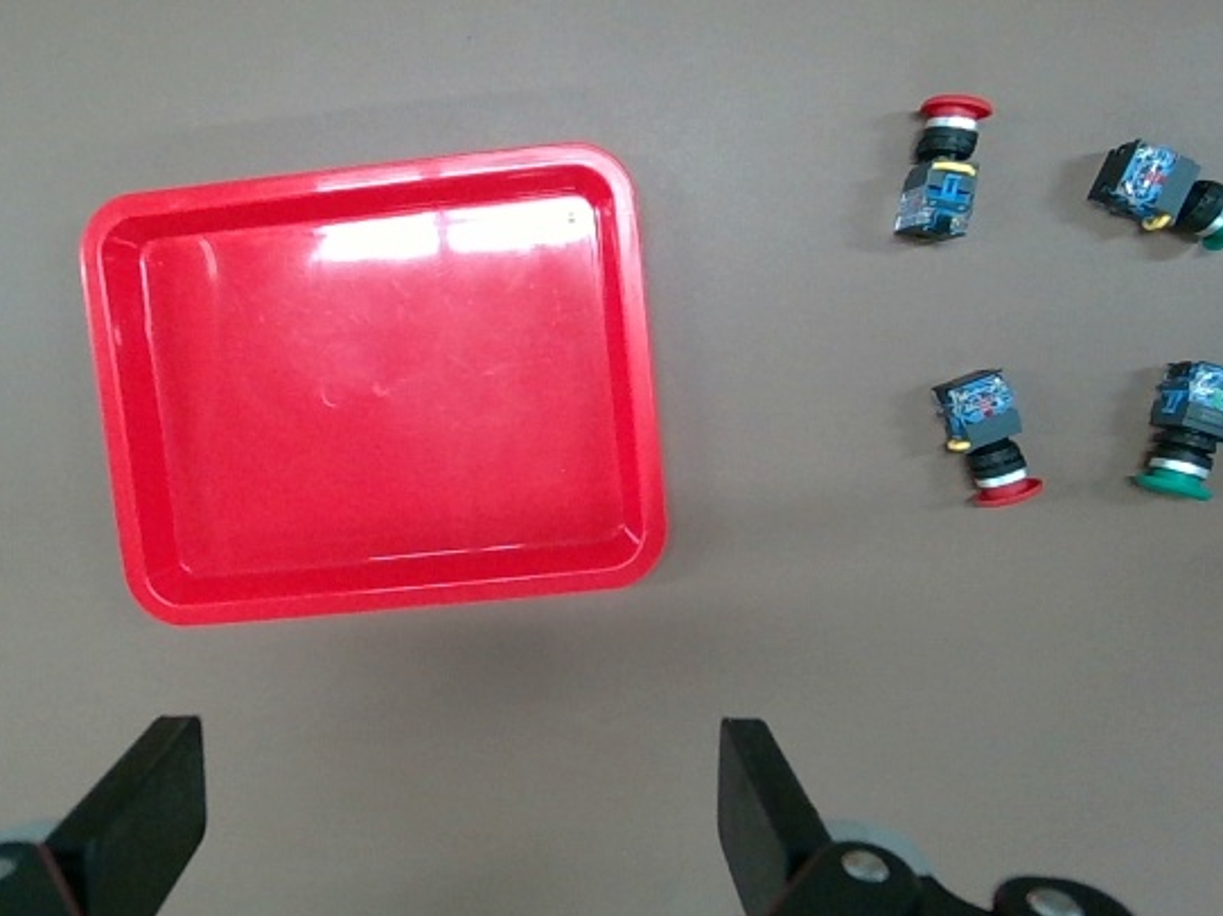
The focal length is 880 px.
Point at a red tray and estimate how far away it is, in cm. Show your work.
Pixel: (373, 375)
Endpoints: (104, 417), (647, 359)
Apparent size = sqrt((647 - 104)**2 + (417 - 359)**2) = 546 px
True size ~ 33.1 cm
Depth = focal length * true size / apparent size = 880 * 33.1 / 546 = 53.3 cm
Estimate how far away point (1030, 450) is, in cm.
53.9
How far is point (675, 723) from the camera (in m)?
0.56
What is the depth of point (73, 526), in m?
0.57
